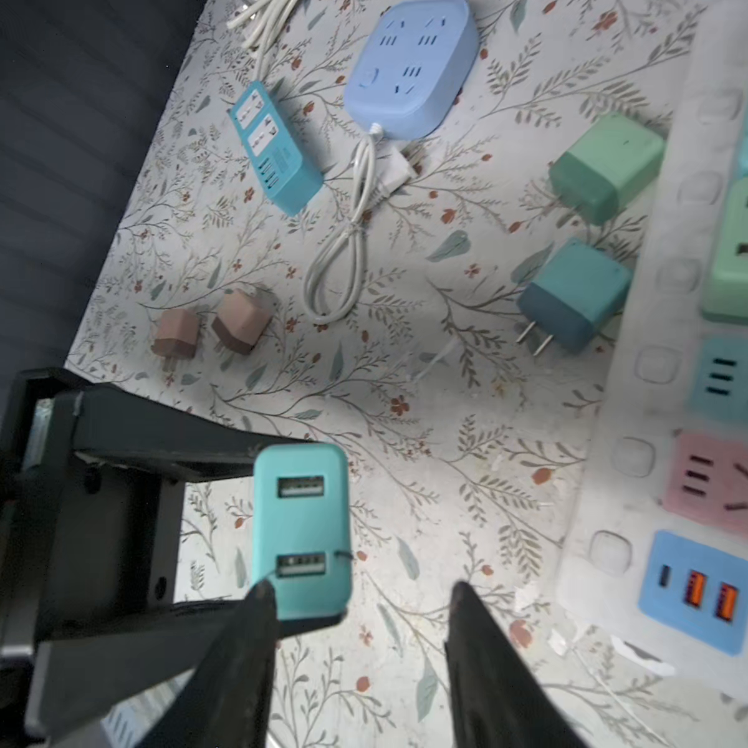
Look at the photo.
If someone slid the teal plug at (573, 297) over to the teal adapter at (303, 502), would it travel up or down in the frame? Return JSON. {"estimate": "down"}
Which side of the white power strip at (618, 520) are the jaws on in the picture, left or right? Return JSON. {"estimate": "left"}
Does moving the gripper forward 40 mm result in the fingertips passing the white power strip? Return JSON. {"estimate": false}
Does sliding the teal adapter across to the white power strip bring it closer to the camera or take it farther from the camera? Return JSON. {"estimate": "farther"}
